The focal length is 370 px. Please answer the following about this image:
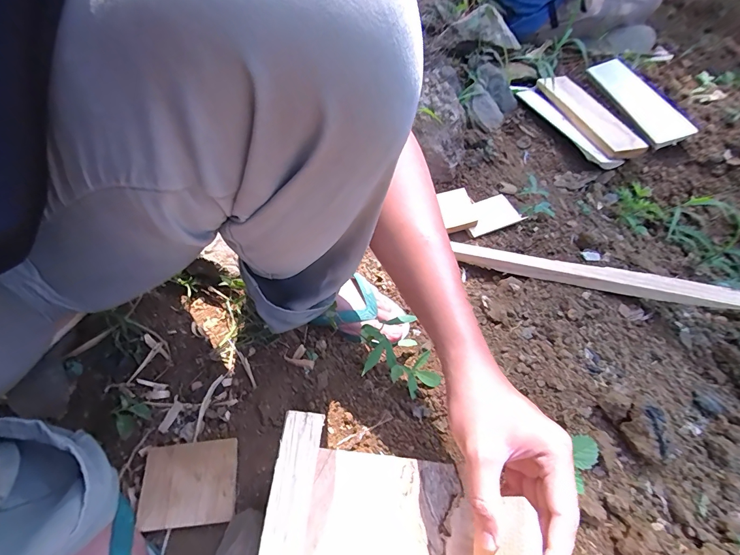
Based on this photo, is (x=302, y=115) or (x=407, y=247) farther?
(x=407, y=247)

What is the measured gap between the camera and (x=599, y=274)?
49.9cm

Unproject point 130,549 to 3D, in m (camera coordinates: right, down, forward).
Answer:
(-0.225, 0.256, 0.348)

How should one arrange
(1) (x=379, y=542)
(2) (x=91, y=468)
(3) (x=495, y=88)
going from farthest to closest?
(3) (x=495, y=88) > (1) (x=379, y=542) > (2) (x=91, y=468)

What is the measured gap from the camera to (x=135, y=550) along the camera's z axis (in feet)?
1.150

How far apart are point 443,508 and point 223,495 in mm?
229

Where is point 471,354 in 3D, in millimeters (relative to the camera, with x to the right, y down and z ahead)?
(83, 63, 302)

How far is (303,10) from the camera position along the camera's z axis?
0.114 metres

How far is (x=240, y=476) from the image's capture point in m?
0.417

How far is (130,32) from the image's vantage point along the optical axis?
4.71 inches

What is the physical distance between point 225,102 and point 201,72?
1.1 centimetres

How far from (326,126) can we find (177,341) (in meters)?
0.472

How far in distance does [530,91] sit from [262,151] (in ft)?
3.933

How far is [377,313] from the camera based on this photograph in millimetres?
541

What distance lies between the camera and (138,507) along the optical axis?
0.382 m

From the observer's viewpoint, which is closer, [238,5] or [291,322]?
[238,5]

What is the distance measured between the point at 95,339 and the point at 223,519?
0.935 ft

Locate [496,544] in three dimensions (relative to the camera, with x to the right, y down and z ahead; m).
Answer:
(0.086, 0.183, 0.254)

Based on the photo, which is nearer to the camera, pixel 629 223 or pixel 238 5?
pixel 238 5

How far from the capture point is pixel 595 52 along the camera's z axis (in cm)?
132.0

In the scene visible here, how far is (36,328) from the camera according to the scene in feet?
1.066

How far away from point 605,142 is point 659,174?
148 millimetres

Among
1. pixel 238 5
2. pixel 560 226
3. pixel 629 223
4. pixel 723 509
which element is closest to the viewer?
pixel 238 5
